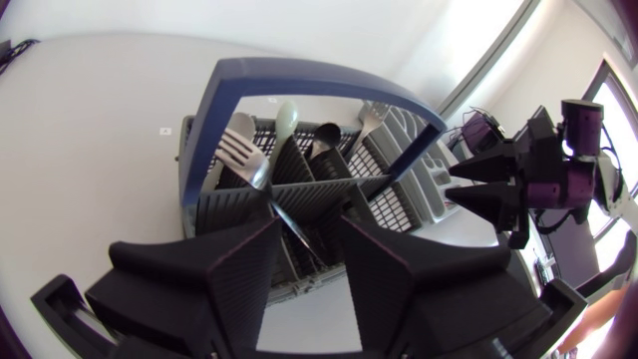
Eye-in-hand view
So is the grey cutlery basket at (236, 207) further from the camera than 10 centimeters, would you say?
Answer: Yes.
Is the fork at (241, 156) further back in the scene than the point at (286, 84)?
Answer: Yes.
From the camera's point of view, is the point at (383, 167) more than 20 centimeters away?
Answer: Yes.
Depth to the point at (403, 62), please.
Answer: I'd estimate 85.9 centimeters.
How far away does the point at (394, 21) sit from the point where this was shot?
Answer: Looks like 67.2 centimeters.
Is it the point at (219, 81) or the point at (315, 196) that's farther from the camera?
Answer: That would be the point at (315, 196).
